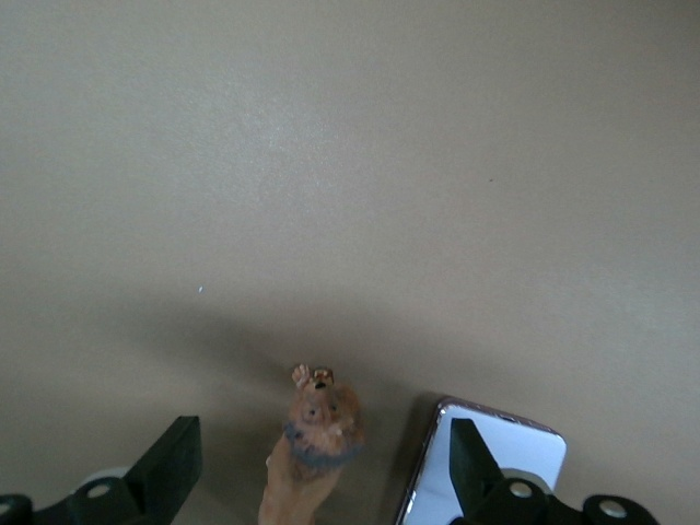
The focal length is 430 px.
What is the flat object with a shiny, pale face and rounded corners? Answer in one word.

Phone

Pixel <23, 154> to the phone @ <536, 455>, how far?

30.8 centimeters.

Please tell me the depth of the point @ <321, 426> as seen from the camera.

16.5 centimeters.

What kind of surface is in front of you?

It is a plain, smooth, beige-grey surface with a slight sheen.

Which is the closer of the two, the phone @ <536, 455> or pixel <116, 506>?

Pixel <116, 506>.

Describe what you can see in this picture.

A brown animal figurine and a phone with a shiny, pale face are near your black gripper fingers on a plain beige-grey surface.

